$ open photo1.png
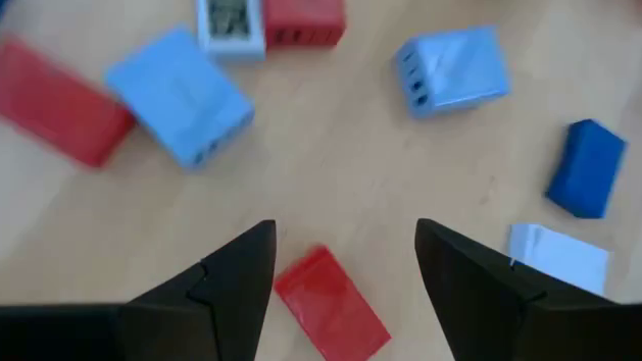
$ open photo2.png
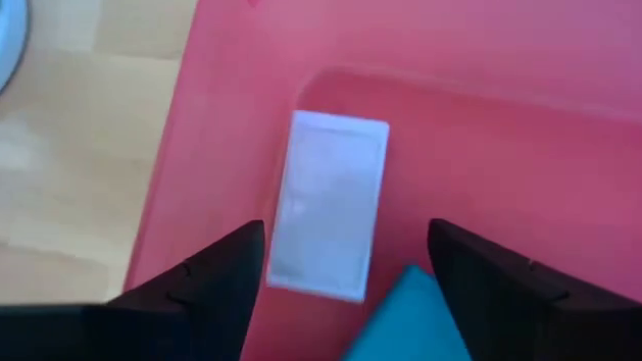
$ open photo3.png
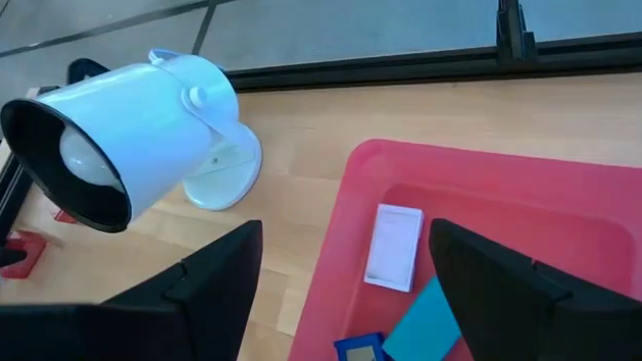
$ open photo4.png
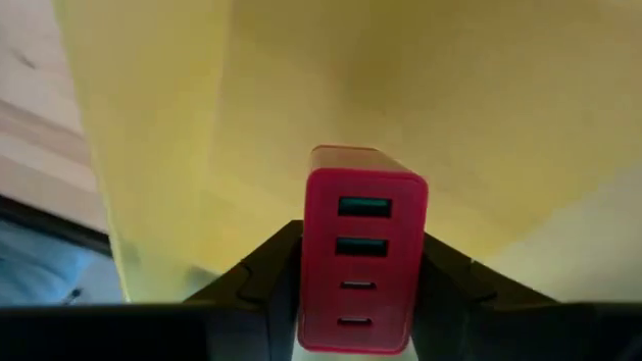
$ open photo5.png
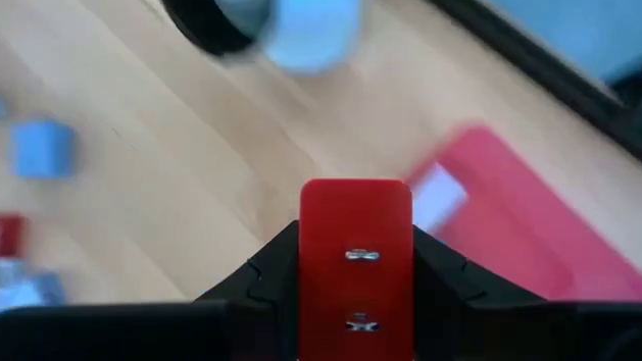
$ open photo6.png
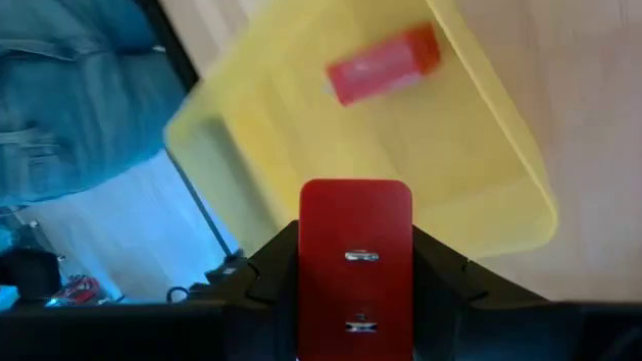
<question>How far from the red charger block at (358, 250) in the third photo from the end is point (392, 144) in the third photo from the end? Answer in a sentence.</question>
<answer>The distance from point (392, 144) in the third photo from the end to the red charger block at (358, 250) in the third photo from the end is 78 millimetres.</answer>
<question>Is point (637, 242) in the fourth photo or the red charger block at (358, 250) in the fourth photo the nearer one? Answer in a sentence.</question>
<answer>In the depth comparison of point (637, 242) in the fourth photo and the red charger block at (358, 250) in the fourth photo, the closer one is the red charger block at (358, 250) in the fourth photo.</answer>
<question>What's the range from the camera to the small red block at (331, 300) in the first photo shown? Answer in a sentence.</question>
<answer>The small red block at (331, 300) in the first photo shown is at a depth of 172 millimetres.</answer>
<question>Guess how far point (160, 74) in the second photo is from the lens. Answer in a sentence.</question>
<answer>The camera's distance to point (160, 74) in the second photo comes out to 149 millimetres.</answer>
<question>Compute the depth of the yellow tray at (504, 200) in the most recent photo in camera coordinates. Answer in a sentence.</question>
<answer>Along the camera's viewing axis, the yellow tray at (504, 200) in the most recent photo is 232 millimetres out.</answer>
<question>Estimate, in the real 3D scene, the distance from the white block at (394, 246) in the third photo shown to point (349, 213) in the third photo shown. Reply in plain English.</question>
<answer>Straight-line distance, the white block at (394, 246) in the third photo shown to point (349, 213) in the third photo shown: 42 millimetres.</answer>
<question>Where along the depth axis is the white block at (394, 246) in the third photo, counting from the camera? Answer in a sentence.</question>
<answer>The white block at (394, 246) in the third photo is at a depth of 252 millimetres.</answer>
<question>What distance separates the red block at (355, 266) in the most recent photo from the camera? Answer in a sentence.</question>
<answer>The range from the camera to the red block at (355, 266) in the most recent photo is 79 millimetres.</answer>
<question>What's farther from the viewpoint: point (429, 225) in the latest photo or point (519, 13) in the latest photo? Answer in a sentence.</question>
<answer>Of point (429, 225) in the latest photo and point (519, 13) in the latest photo, the more remote from the camera is point (429, 225) in the latest photo.</answer>
